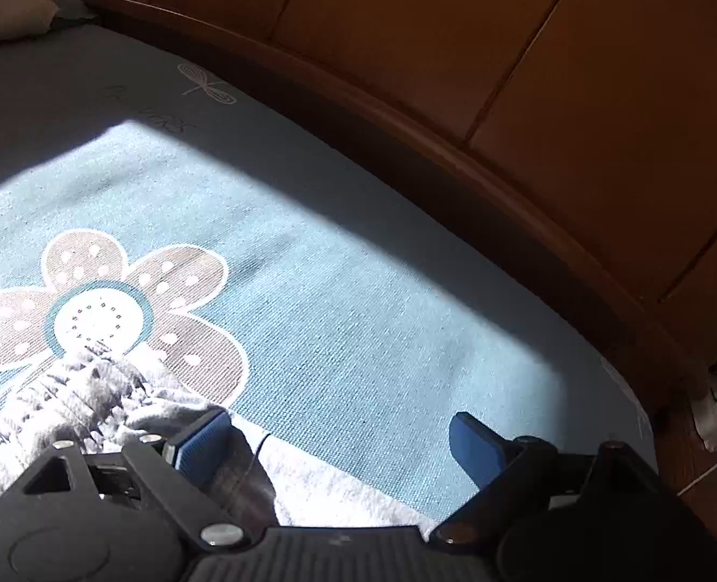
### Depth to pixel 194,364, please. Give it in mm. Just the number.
184

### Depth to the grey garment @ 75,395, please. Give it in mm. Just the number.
108

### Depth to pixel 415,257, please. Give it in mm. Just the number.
339

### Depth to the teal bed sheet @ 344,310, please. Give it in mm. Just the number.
256

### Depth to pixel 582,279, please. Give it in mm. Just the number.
365

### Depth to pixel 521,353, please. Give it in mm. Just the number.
312

